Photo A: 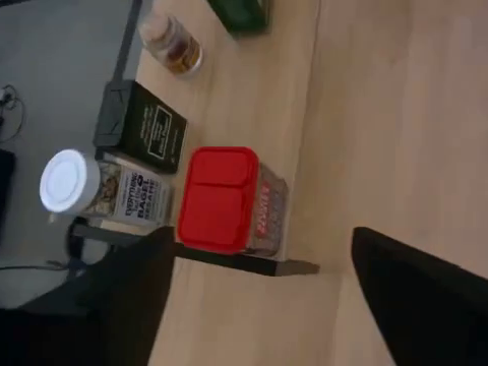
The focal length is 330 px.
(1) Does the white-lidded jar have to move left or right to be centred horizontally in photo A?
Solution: right
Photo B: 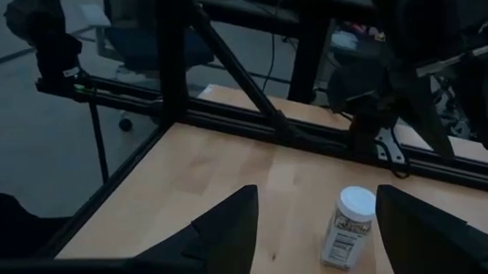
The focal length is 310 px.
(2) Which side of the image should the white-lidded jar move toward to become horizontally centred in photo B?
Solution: left
